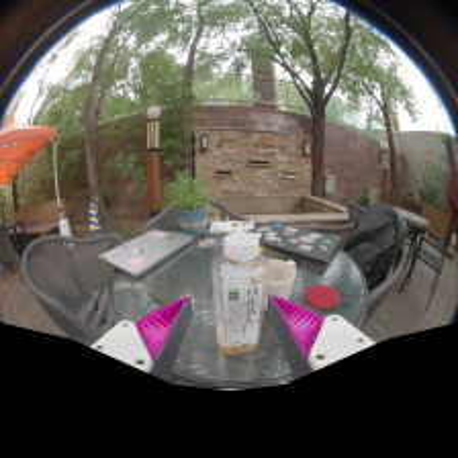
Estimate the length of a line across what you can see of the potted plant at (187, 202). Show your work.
Physical span ≈ 19.1 cm
Opposite edges: (166, 202), (211, 202)
Apparent span = 211 − 166 = 45 px
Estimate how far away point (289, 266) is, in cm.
34.1
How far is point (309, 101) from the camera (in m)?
3.03
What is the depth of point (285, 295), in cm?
31.0
